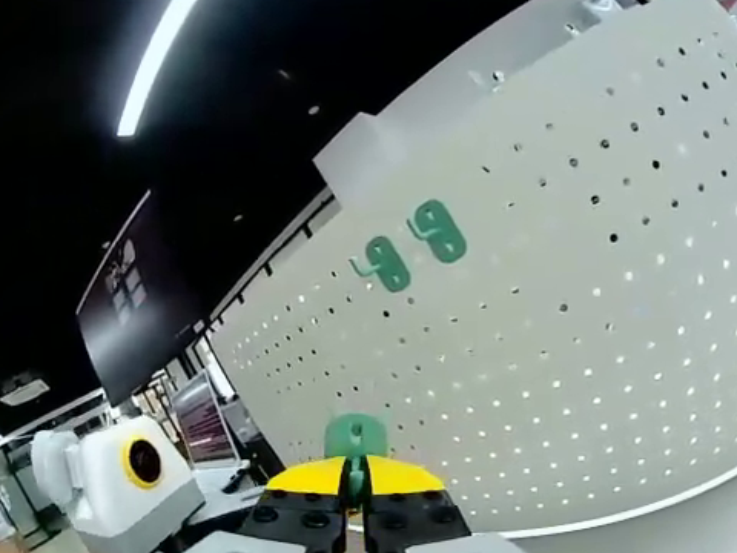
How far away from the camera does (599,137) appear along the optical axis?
0.15 metres

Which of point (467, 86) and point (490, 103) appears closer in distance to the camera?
point (490, 103)

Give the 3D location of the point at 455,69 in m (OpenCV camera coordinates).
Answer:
(0.732, -1.719, 2.229)

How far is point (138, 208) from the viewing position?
616 mm

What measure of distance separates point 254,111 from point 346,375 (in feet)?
8.91

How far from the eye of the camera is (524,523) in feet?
0.75

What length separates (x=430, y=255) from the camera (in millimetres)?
232

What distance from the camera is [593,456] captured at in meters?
0.19

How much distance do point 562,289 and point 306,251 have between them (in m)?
0.22

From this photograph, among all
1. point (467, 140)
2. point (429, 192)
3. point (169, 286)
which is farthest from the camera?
point (169, 286)

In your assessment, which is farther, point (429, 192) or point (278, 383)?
point (278, 383)

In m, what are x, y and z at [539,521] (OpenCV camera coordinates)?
(0.177, 0.236, 0.220)

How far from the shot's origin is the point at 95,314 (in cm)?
70.9

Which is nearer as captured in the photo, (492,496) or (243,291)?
(492,496)

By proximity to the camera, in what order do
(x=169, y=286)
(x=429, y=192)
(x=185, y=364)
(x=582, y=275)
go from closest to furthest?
(x=582, y=275)
(x=429, y=192)
(x=169, y=286)
(x=185, y=364)

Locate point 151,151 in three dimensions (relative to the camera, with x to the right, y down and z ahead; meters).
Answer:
(-1.750, -1.080, 2.089)

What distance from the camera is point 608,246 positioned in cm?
16.2

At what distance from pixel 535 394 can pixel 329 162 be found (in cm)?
304.1

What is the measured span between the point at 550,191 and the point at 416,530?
0.634 feet

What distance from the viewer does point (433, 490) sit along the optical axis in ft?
0.24

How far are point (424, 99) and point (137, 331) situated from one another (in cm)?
265.7

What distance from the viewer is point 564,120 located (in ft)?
0.52

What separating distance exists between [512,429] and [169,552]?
25.2 centimetres
